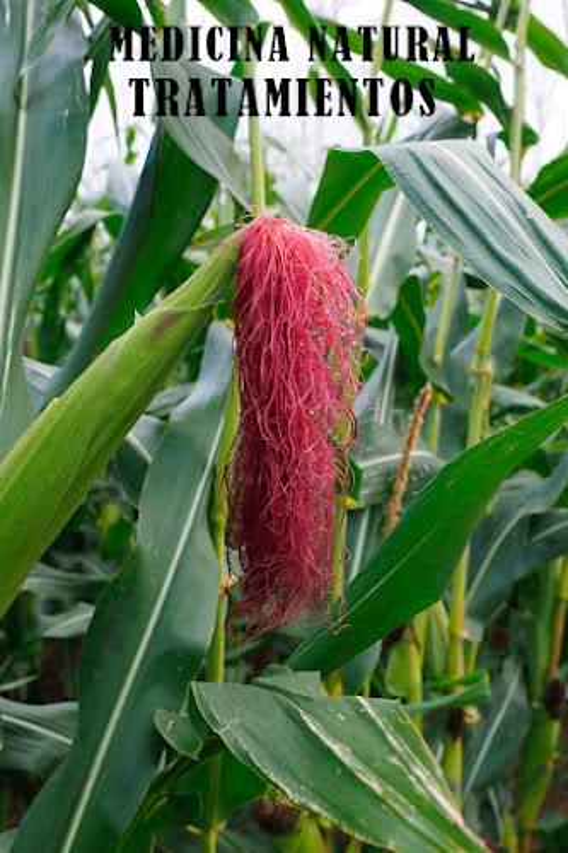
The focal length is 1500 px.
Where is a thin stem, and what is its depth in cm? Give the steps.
Position in the image: (220, 504)
Edges: (207, 852), (255, 67)
Size in the image = sqrt((255 - 207)^2 + (852 - 67)^2) = 786 px
True size ≈ 44.4 cm
Depth = focal length * true size / size in the image = 1500 * 44.4 / 786 = 84.7 cm
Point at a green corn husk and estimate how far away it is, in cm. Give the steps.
Position in the image: (406, 666)
Edges: (403, 698), (410, 623)
Size in the image = sqrt((410 - 403)^2 + (698 - 623)^2) = 75 px
True size ≈ 5.2 cm
Depth = focal length * true size / size in the image = 1500 * 5.2 / 75 = 104.0 cm
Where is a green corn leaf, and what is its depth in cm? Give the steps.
Position in the image: (145, 243)
Edges: (60, 393), (231, 99)
Size in the image = sqrt((231 - 60)^2 + (393 - 99)^2) = 340 px
True size ≈ 20.2 cm
Depth = focal length * true size / size in the image = 1500 * 20.2 / 340 = 89.1 cm
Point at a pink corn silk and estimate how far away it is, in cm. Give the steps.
Position in the image: (292, 415)
Edges: (282, 623), (299, 227)
Size in the image = sqrt((299 - 282)^2 + (623 - 227)^2) = 396 px
True size ≈ 18.3 cm
Depth = focal length * true size / size in the image = 1500 * 18.3 / 396 = 69.3 cm
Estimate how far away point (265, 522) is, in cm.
70.6
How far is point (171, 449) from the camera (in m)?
0.904
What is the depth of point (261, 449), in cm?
69.4
